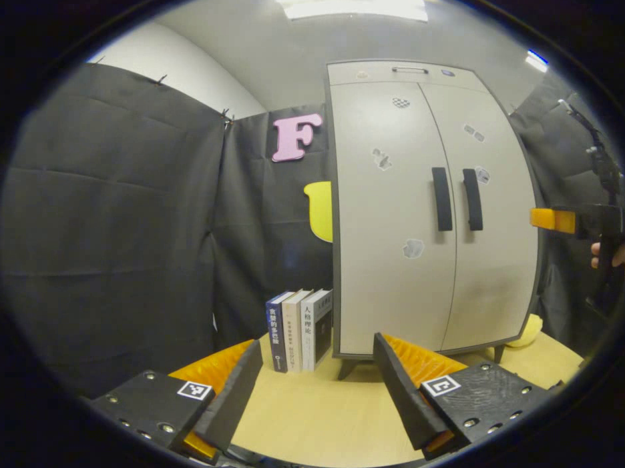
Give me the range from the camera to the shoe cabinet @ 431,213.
43.0 cm
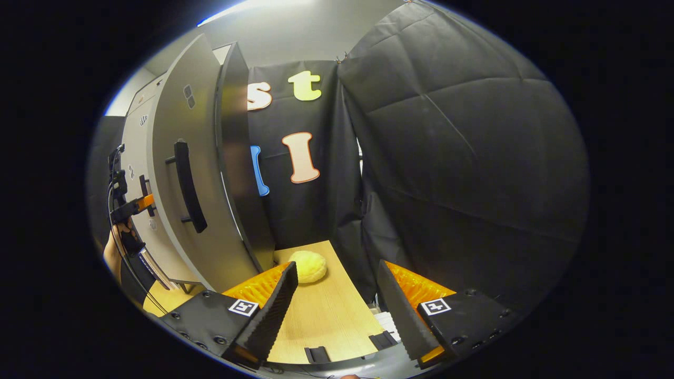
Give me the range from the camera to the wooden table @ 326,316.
37.7 cm
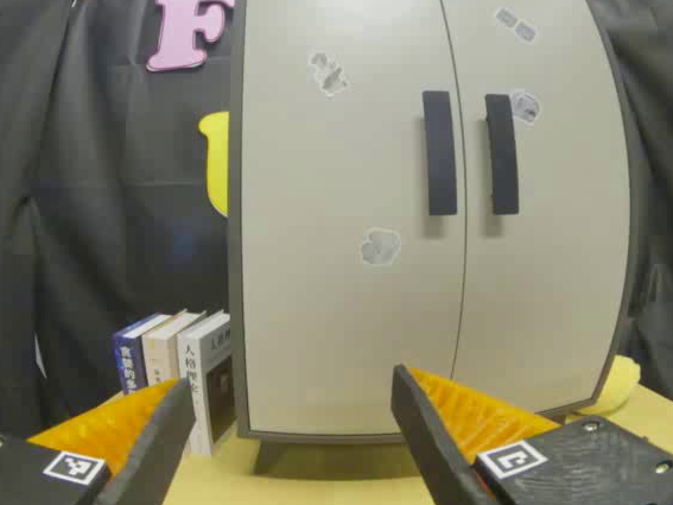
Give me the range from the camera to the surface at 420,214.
44.5 cm
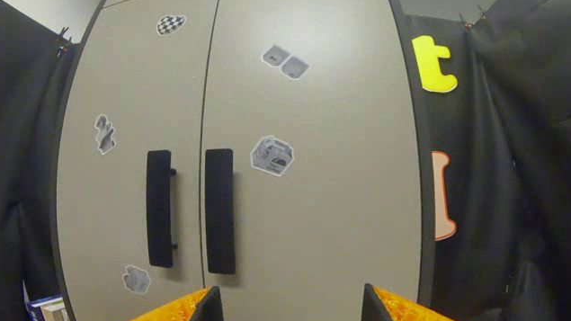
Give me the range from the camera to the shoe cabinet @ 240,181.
31.7 cm
